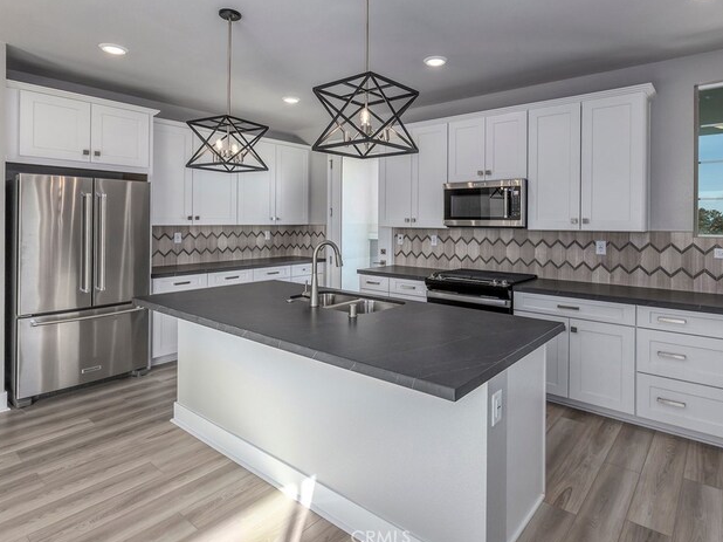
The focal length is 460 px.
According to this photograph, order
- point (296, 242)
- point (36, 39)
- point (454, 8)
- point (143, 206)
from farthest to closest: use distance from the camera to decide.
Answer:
point (296, 242) → point (143, 206) → point (36, 39) → point (454, 8)

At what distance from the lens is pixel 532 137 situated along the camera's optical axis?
3.78 meters

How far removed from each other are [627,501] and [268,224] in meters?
4.48

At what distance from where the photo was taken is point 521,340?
1.90 m

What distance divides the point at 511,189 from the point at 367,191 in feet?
9.44

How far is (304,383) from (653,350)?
2.32 metres

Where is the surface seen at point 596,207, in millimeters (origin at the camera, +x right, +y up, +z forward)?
(1798, 484, 3499)

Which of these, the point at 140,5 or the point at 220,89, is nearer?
the point at 140,5

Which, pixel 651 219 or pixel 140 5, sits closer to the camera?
pixel 140 5

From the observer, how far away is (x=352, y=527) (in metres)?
2.10

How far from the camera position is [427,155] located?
4.46m

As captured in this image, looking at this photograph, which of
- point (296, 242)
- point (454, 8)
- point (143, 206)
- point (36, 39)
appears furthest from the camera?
point (296, 242)

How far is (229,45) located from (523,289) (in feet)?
9.07

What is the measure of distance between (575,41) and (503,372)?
253cm

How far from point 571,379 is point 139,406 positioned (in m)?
3.25

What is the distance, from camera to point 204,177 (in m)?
4.90

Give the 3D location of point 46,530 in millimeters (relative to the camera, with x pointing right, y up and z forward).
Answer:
(-1430, -1178, 2112)

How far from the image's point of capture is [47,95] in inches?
140

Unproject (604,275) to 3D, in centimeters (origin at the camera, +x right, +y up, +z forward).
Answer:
(200, -4, 377)

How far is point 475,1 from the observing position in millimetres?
2581

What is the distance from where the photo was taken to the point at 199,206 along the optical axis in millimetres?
4903

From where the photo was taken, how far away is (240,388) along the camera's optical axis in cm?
274

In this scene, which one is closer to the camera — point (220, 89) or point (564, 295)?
point (564, 295)
